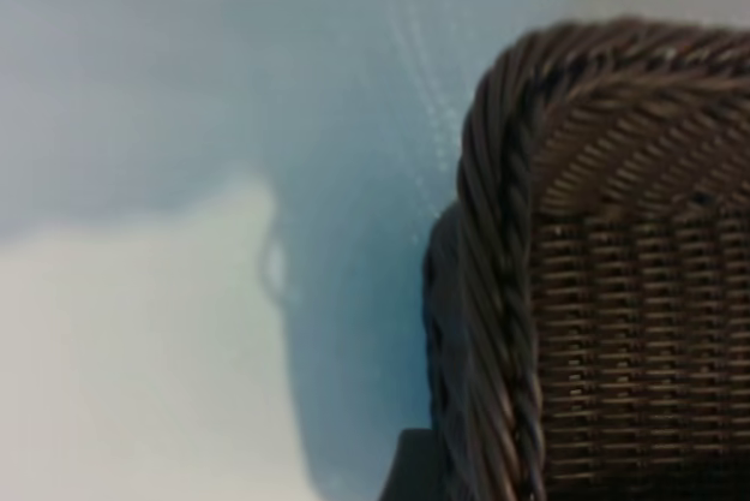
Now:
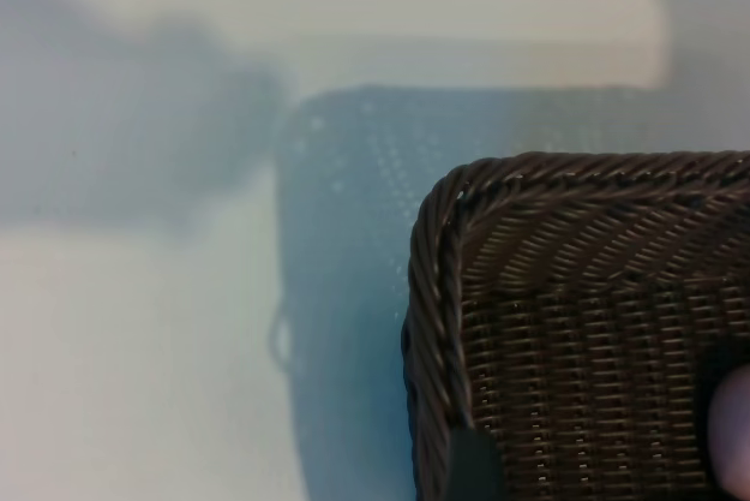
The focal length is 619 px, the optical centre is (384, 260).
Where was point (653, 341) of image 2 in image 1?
[715, 278]
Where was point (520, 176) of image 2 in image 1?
[611, 49]
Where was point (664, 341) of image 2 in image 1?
[727, 279]
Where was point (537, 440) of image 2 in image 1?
[576, 393]
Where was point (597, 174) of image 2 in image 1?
[705, 56]
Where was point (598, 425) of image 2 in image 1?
[646, 377]
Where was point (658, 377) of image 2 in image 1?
[717, 322]
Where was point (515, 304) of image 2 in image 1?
[558, 230]
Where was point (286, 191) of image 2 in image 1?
[274, 72]
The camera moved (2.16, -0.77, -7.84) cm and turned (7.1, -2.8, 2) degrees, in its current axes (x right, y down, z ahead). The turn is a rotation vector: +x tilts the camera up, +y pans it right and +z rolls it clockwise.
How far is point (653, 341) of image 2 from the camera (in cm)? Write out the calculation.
Match in image 1: (715, 278)
Lens distortion: small
With the camera's turn undone = (715, 278) rotated by (-7.1, 2.8, -2) degrees = (761, 344)
Shift in x = 761 - 653 = 108 px
Pixels from centre = 761 - 384 = 377 px
Depth = (focal length * move right - pixels from centre * move ahead) / shift = (619 * 2.16 - 377 * (-7.84)) / 108 = (1337.04 - (-2955.68)) / 108 = 4292.72 / 108 = 39.7 cm
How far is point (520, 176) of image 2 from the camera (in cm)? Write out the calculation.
Match in image 1: (611, 49)
Lens distortion: small
With the camera's turn undone = (611, 49) rotated by (-7.1, 2.8, -2) degrees = (631, 120)
Shift in x = 631 - 520 = 111 px
Pixels from centre = 631 - 384 = 247 px
Depth = (focal length * move right - pixels from centre * move ahead) / shift = (619 * 2.16 - 247 * (-7.84)) / 111 = (1337.04 - (-1936.48)) / 111 = 3273.52 / 111 = 29.5 cm
